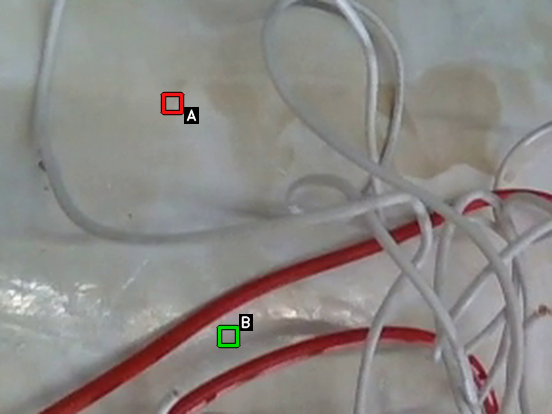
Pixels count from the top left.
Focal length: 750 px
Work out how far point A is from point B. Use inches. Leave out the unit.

1.7

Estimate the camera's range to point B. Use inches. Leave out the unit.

5.5

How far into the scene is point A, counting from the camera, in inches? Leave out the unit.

5.5

